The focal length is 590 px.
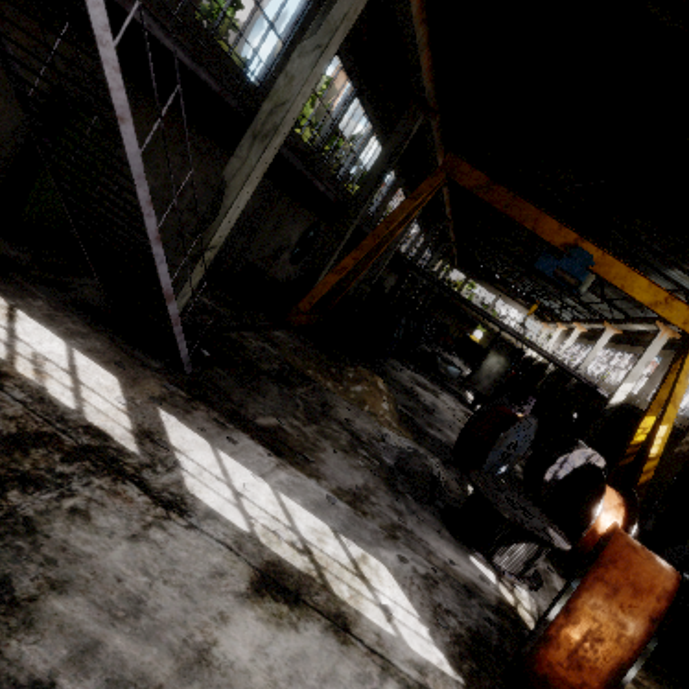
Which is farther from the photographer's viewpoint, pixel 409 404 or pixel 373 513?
pixel 409 404

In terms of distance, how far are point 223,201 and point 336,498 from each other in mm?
5753

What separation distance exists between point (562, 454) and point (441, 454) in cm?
343

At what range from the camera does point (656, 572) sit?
5707 mm

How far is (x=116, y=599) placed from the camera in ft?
14.2

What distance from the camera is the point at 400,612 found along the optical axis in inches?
249

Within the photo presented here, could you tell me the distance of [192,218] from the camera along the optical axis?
1637 centimetres

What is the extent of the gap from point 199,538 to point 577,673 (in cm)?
384

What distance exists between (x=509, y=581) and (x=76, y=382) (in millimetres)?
6831

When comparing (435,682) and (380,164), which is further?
(380,164)

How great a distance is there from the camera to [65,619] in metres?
3.93

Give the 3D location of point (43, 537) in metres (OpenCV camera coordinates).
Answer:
(-2.20, 1.43, 4.51)

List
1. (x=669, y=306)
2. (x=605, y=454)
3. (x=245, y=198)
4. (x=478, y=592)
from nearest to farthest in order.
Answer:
1. (x=478, y=592)
2. (x=245, y=198)
3. (x=669, y=306)
4. (x=605, y=454)

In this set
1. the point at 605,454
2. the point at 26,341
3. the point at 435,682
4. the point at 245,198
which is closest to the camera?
the point at 435,682

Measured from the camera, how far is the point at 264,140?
1068 centimetres

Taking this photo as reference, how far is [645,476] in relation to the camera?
15.8 metres

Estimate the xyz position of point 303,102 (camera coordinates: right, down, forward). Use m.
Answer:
(-0.69, -4.30, 10.83)

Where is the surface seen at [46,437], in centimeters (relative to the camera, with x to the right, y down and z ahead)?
(-273, 88, 572)

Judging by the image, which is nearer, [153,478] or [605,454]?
[153,478]

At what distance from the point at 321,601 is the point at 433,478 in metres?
5.77

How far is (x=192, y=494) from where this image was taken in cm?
620

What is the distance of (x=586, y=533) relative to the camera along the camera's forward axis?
35.8 feet

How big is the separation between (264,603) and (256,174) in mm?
7884
